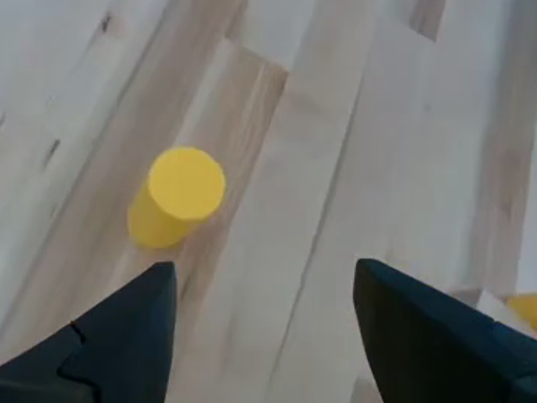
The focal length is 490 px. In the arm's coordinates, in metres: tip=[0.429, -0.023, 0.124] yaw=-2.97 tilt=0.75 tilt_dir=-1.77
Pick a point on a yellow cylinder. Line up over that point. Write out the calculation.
Yellow cylinder: pixel (181, 190)
Going straight down, the gripper lands at: (152, 330)
Error right in the image ~ -0.003 m
Error up in the image ~ 0.045 m
Image right, in the arm's axes = (cos(yaw), sin(yaw)) = (cos(-2.97), sin(-2.97)) = (-0.985, -0.171)
Image up, in the arm's axes = (-sin(yaw), cos(yaw)) = (0.171, -0.985)
Move = error right * image right + error up * image up = -0.003 * (-0.985, -0.171) + 0.045 * (0.171, -0.985) = (0.011, -0.044) m
Goal = tip + move = (0.429, -0.023) + (0.011, -0.044) = (0.440, -0.067) m
Distance to move = sqrt(0.011**2 + (-0.044)**2) = 0.045 m
Lined up before moving (within 0.02 m)? 0.045 >= 0.02, so no
